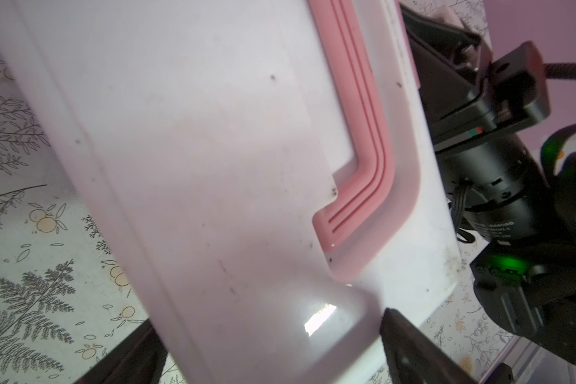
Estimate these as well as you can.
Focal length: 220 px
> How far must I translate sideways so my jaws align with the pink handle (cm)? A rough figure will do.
Approximately 4 cm right.
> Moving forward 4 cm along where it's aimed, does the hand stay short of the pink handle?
No
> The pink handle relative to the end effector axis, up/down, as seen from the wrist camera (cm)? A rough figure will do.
Just 5 cm up.
